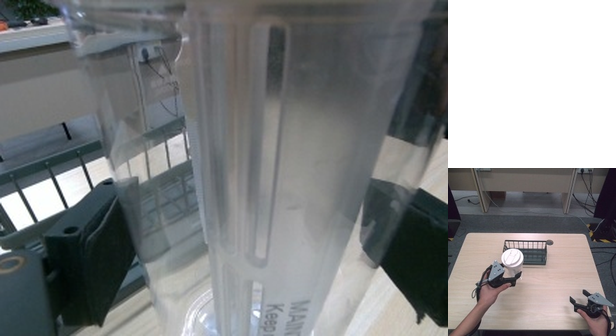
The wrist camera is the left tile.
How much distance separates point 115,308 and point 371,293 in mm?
209

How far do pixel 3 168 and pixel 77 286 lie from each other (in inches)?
85.25

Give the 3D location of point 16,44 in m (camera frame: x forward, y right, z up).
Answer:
(1.251, -0.857, 0.511)

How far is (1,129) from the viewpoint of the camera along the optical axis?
135.4cm

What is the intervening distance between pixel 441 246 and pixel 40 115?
1.658m

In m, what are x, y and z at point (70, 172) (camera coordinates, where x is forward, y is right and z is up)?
(0.444, -0.224, -0.007)

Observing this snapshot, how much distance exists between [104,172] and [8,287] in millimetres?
403

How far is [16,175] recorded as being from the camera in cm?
25.1

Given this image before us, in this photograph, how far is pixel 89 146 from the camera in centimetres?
28.3

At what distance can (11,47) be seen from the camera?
1.246 metres

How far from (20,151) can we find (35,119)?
73.5 cm

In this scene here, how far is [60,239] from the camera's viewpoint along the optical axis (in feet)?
0.214

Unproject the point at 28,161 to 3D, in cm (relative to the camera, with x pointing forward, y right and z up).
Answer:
(187.3, -120.4, 3.8)

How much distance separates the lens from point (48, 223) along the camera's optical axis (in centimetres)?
19.0

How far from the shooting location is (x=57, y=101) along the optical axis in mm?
1448

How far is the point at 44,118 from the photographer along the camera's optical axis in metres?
1.441

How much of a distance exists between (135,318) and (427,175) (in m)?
0.367

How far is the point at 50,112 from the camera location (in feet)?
4.753
